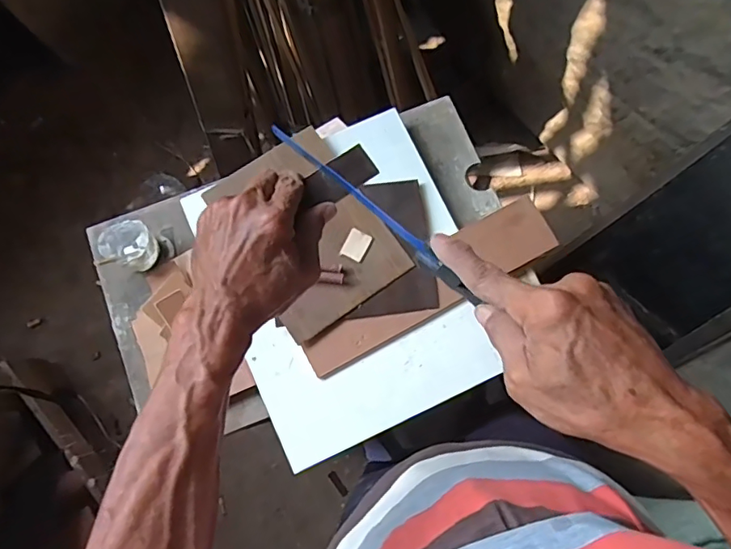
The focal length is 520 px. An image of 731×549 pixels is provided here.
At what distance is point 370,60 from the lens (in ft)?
3.785

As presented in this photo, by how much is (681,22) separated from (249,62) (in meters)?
0.852

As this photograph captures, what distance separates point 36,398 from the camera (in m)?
1.069

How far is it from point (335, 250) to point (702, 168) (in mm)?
480

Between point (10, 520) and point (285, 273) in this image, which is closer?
point (285, 273)

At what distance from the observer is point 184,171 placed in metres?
1.351

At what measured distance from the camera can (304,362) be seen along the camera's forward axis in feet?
2.232

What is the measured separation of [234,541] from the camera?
1170mm

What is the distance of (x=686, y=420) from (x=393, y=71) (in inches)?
39.04

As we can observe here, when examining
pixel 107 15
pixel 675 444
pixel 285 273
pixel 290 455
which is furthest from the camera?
pixel 107 15

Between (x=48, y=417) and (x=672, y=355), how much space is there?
3.934 ft

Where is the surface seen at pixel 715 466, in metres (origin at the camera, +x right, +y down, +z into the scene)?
(0.166, 0.091, 0.249)

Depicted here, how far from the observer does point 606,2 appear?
35.82 inches

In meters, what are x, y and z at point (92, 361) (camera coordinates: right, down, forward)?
(-0.688, 0.219, 1.290)

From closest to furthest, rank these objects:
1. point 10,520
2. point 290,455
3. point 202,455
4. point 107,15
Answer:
point 202,455 < point 290,455 < point 10,520 < point 107,15

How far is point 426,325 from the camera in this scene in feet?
2.243

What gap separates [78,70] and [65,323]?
2.139ft

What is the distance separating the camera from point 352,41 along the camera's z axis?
44.18 inches

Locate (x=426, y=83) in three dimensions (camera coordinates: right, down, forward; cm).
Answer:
(13.5, -42.3, 114.7)

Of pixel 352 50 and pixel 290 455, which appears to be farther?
pixel 352 50

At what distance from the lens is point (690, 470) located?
25.0 centimetres

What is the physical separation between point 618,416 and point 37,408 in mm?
1152

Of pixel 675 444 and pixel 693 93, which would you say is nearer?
pixel 675 444
